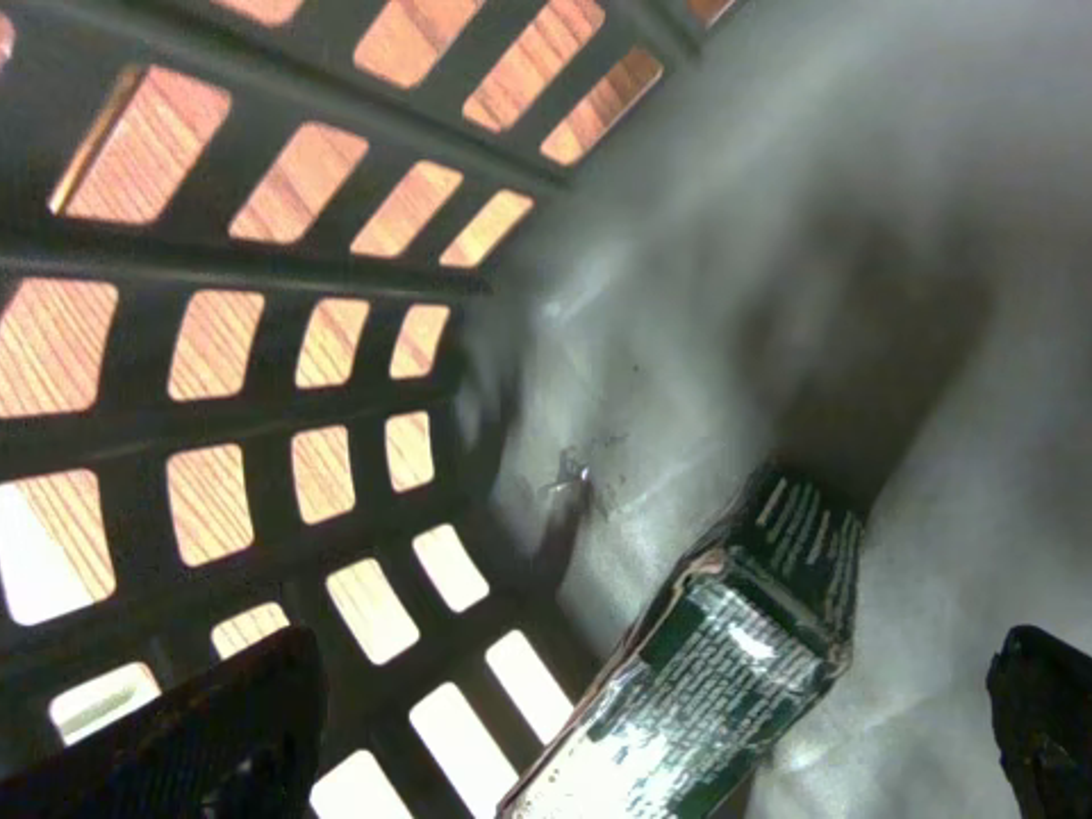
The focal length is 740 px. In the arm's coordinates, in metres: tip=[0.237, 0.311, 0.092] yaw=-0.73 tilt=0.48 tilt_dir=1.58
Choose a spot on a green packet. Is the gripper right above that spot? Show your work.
Green packet: pixel (733, 651)
Where the gripper would land: (668, 641)
Error right in the picture: about 0.009 m
Error up in the picture: about 0.000 m
Picture right, in the arm's axes = (cos(yaw), sin(yaw)) = (cos(-0.73), sin(-0.73)) = (0.745, -0.667)
Picture up, in the arm's axes = (-sin(yaw), cos(yaw)) = (0.667, 0.745)
Move = error right * picture right + error up * picture up = 0.009 * (0.745, -0.667) + 0.000 * (0.667, 0.745) = (0.007, -0.006) m
New position = tip + move = (0.237, 0.311) + (0.007, -0.006) = (0.244, 0.305) m
Length of the move = sqrt(0.007^2 + (-0.006)^2) = 0.009 m
Lined up (within 0.02 m)? 0.009 < 0.02, so yes
